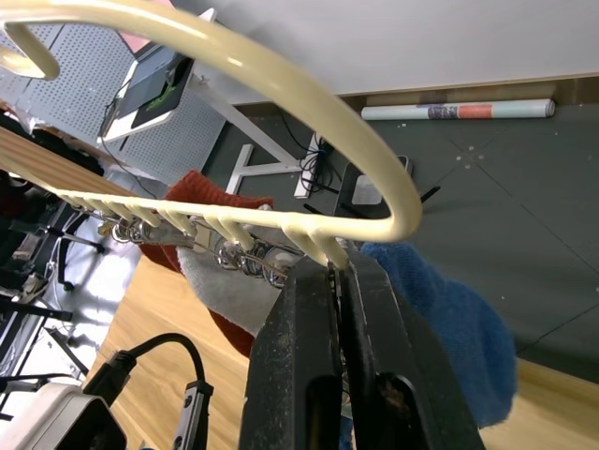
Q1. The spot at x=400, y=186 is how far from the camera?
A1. roughly 6.4 cm

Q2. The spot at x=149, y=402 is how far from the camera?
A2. roughly 53.2 cm

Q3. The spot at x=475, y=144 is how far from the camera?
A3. roughly 106.6 cm

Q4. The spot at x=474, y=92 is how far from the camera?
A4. roughly 108.4 cm

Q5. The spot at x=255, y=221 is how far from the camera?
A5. roughly 9.0 cm

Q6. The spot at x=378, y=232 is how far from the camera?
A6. roughly 7.1 cm

